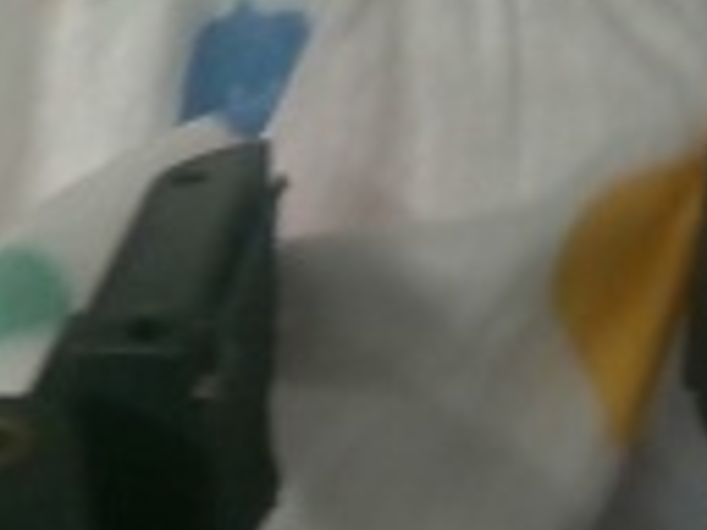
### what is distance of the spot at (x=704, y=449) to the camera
10.3 centimeters

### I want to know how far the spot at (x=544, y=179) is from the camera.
9.9 centimeters

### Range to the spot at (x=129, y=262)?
8.3 centimeters

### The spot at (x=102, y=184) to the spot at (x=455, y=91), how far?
3.3 centimeters

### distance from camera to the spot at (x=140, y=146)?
11.9 centimeters

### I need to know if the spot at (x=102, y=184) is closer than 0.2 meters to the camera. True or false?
true

